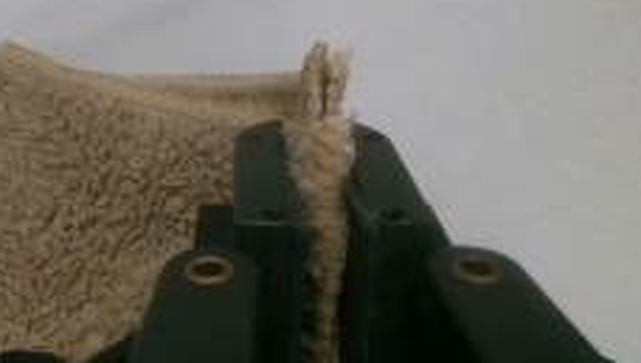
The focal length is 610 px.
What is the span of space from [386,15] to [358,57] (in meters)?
0.022

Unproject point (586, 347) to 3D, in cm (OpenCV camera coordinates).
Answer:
(2.5, 1.5, 6.2)

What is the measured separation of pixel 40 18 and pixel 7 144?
0.177ft

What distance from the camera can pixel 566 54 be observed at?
0.691 feet

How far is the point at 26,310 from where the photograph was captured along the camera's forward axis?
12.7 cm

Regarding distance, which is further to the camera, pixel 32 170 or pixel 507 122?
pixel 507 122

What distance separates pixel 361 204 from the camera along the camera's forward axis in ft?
0.277

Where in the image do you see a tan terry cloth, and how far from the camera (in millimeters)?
[57,223], 141 millimeters

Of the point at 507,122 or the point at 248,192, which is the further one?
the point at 507,122

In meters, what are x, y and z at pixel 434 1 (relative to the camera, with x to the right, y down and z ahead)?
(0.039, -0.063, 0.215)

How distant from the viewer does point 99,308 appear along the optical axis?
12.9cm

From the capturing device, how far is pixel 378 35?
0.669ft

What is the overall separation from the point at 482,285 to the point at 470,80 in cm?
13.9

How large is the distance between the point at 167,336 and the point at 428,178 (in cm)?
13.0

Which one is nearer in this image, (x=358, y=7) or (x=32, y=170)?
(x=32, y=170)

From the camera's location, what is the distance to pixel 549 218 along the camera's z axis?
180 mm

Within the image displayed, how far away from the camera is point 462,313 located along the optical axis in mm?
66

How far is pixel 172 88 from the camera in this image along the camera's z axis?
0.176 metres
